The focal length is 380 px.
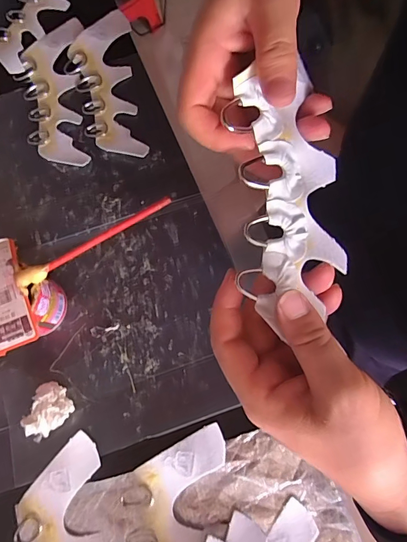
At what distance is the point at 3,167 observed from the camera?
446 millimetres

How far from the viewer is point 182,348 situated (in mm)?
392

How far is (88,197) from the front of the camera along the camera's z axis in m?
0.431

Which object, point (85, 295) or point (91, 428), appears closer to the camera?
point (91, 428)

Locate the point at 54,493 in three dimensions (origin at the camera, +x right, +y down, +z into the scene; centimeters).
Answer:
(-13.8, 20.7, 35.2)

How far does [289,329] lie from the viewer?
0.187 m

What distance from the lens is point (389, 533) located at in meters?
0.182

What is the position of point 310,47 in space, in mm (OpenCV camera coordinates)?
(73, -153, 258)

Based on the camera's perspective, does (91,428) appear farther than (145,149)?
No

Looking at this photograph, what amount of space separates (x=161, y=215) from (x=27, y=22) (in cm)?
33.3

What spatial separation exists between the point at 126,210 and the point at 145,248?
50mm

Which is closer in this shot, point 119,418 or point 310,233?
point 310,233

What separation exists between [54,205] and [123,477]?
29.6 centimetres

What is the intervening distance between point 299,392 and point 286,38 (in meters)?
0.175

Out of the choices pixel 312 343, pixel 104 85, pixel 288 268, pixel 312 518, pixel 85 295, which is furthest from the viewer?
pixel 104 85

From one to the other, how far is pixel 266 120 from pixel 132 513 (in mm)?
358

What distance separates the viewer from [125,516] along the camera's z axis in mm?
355

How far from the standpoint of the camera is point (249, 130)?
0.207 metres

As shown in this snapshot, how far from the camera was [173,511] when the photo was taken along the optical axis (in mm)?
349

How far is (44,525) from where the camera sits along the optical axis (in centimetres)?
34.9

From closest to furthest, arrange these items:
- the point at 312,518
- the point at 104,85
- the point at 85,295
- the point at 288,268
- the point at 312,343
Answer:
the point at 312,343, the point at 288,268, the point at 312,518, the point at 85,295, the point at 104,85

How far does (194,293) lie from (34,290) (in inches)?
6.15

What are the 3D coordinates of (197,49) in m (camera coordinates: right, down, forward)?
(-0.003, -0.116, 0.198)
